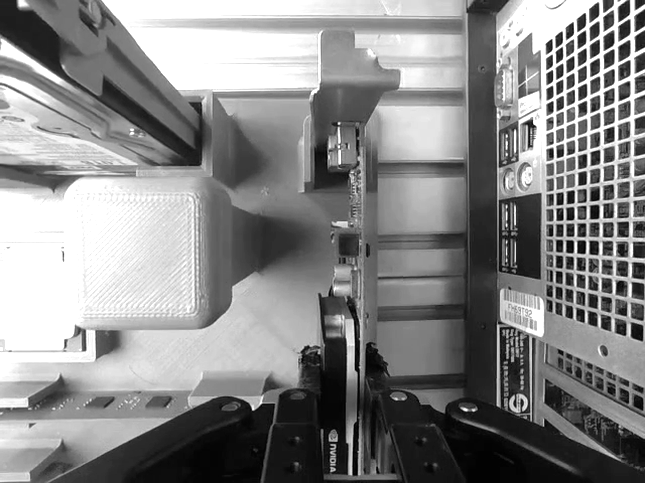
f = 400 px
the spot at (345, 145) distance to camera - 13.5 centimeters
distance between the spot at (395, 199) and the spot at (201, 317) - 16.4 centimeters
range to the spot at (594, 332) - 13.7 centimeters
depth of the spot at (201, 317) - 7.4 centimeters
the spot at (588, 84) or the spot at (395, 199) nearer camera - the spot at (588, 84)
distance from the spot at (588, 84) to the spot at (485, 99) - 6.5 centimeters
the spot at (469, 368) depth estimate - 21.0 centimeters
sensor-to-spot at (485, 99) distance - 20.0 centimeters
